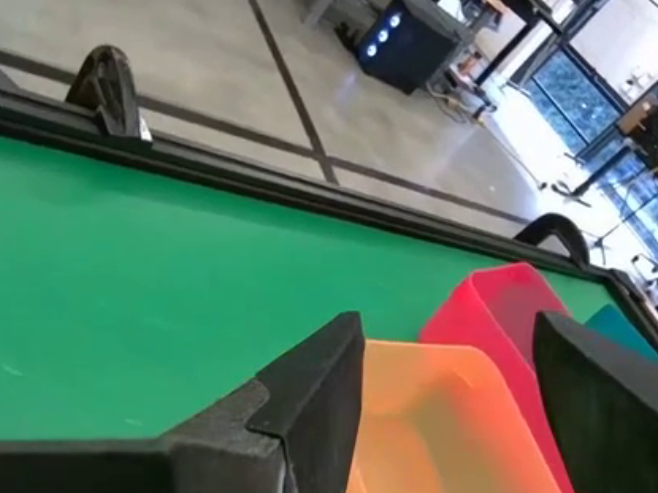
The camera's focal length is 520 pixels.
**Question:** When you look at this picture and think about how far things are from the camera, which would you say is nearer, the surface at x=346, y=91 or the surface at x=522, y=446?
**Answer:** the surface at x=522, y=446

**Question:** When you look at this picture and think about how far things are from the camera, which would you say is nearer, the surface at x=124, y=430 or the orange bin at pixel x=443, y=435?
**Answer:** the surface at x=124, y=430

**Question:** When you look at this picture and think about how far things are from the camera, which would you say is nearer, the surface at x=550, y=238 or the surface at x=535, y=124?
**Answer:** the surface at x=550, y=238

**Question:** When you look at this picture and think about how far things are from the camera, which would you say is nearer, the surface at x=563, y=401 or the surface at x=417, y=248?
**Answer:** the surface at x=563, y=401

**Question:** How far would I have to move to get from the surface at x=550, y=238 to the orange bin at pixel x=443, y=435 in a straight line (cm)? Round it.
**Answer:** 52 cm

